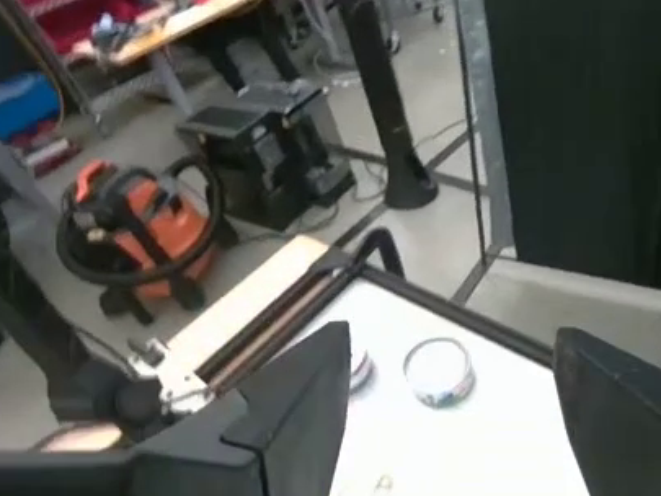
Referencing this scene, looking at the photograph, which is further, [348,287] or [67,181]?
[67,181]

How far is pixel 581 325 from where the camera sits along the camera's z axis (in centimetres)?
159.9

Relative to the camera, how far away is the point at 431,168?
2.53 meters

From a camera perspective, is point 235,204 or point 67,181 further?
point 67,181

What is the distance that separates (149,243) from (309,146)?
803mm

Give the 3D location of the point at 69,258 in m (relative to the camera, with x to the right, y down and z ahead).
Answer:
(-0.944, 0.040, 2.088)

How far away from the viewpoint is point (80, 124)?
425.0cm

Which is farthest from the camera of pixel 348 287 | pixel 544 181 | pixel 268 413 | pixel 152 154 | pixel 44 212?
pixel 152 154

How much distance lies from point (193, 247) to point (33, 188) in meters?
0.82

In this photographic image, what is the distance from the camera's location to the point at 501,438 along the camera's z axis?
0.58m

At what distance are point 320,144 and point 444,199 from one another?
0.64 m

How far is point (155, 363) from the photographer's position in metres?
0.84

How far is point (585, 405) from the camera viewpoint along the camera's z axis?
86 mm

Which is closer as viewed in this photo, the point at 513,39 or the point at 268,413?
the point at 268,413

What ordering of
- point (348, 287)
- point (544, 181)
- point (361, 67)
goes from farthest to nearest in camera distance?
point (361, 67) > point (544, 181) > point (348, 287)

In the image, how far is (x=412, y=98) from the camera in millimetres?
3146

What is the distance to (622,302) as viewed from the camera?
160.7 centimetres

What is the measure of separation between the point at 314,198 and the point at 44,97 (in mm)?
2437

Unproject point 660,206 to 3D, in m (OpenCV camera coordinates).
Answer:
(0.901, -0.115, 1.332)

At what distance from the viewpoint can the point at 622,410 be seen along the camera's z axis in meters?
0.07

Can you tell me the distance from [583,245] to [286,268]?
110.3cm

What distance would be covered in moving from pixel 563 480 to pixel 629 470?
20.98 inches

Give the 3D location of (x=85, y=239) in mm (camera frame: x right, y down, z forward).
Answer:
(-922, -33, 2171)
